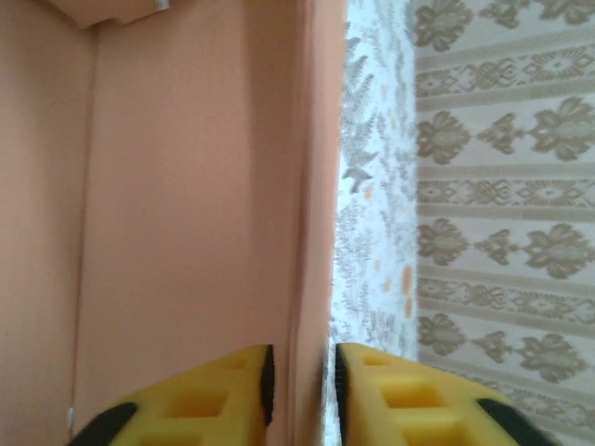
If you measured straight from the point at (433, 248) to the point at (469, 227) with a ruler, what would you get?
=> In the real scene, the point at (433, 248) and the point at (469, 227) are separated by 0.058m, point to point.
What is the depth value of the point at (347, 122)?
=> The scene depth at the point at (347, 122) is 0.307m.
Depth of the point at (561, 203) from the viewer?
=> The range from the camera to the point at (561, 203) is 0.416m.
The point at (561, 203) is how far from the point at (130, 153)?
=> The distance of the point at (130, 153) from the point at (561, 203) is about 0.461m.
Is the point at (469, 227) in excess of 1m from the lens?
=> No.
